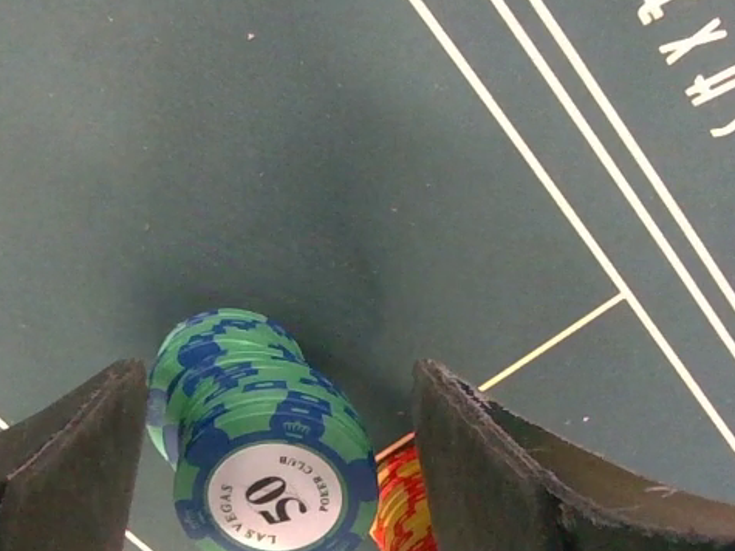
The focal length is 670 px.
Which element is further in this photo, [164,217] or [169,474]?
[169,474]

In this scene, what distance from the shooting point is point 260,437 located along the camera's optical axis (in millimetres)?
121

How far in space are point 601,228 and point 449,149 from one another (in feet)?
0.137

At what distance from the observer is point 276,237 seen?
0.161m

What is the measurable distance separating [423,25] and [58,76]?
8.1 cm

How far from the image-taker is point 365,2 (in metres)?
0.144

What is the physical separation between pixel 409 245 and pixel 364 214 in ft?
0.044

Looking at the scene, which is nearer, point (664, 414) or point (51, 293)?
point (51, 293)

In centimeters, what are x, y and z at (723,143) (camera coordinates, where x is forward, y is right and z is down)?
(16.2, 7.9, -3.0)

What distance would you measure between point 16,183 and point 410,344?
0.342ft

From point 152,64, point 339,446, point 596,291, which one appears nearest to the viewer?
point 339,446

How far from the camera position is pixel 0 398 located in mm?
170

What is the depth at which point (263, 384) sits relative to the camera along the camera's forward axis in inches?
5.03

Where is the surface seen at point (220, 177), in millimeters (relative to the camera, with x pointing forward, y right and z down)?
(154, -34, -23)

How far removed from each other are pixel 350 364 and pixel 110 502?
0.248 feet

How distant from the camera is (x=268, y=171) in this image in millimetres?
155

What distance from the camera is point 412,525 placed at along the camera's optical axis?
16.6 cm

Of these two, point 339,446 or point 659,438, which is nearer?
point 339,446

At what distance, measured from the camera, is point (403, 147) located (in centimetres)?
15.6

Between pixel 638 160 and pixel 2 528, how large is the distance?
0.484 feet

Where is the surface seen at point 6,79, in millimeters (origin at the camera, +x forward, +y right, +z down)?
(142, -81, -44)

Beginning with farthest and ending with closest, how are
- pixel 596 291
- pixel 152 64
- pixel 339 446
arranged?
pixel 596 291 > pixel 152 64 > pixel 339 446

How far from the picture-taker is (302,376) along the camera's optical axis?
0.133 metres
